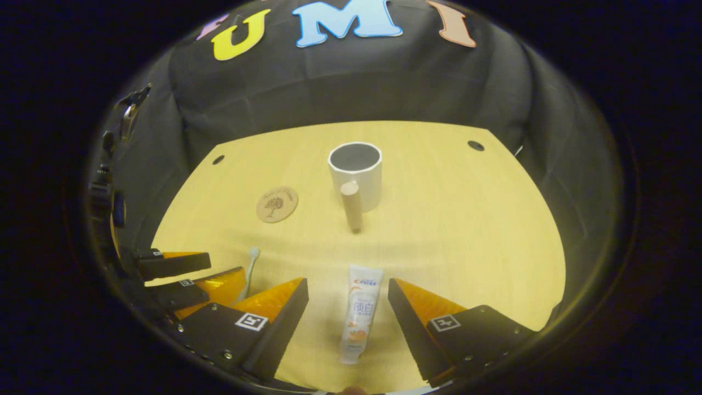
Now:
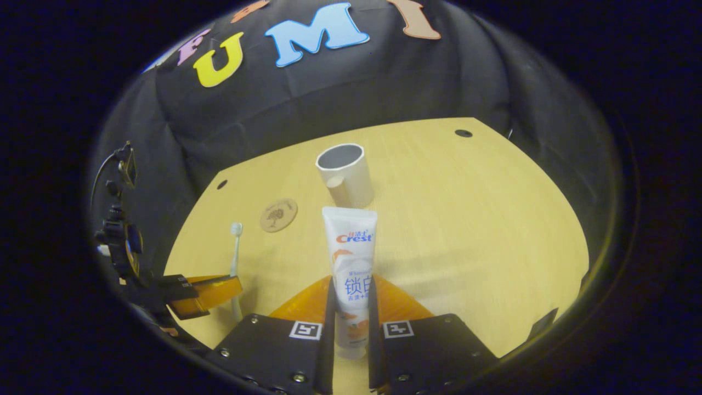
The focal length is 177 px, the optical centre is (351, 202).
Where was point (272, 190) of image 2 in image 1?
[273, 175]
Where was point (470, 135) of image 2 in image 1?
[482, 149]
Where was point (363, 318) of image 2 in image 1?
[362, 327]
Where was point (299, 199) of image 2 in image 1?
[300, 189]
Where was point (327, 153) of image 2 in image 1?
[341, 150]
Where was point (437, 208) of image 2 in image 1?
[439, 221]
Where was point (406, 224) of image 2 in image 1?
[407, 233]
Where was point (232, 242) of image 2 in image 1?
[225, 227]
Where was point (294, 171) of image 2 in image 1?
[298, 157]
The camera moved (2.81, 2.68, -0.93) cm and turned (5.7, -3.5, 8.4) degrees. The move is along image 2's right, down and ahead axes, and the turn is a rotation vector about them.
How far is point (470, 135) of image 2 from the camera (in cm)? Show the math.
Match in image 1: (482, 149)
Lens distortion: too large to triangulate
Depth ~ 38.9 cm
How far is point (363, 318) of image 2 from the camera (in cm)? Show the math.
Match in image 1: (362, 327)
Lens distortion: too large to triangulate
Depth ~ 11.2 cm
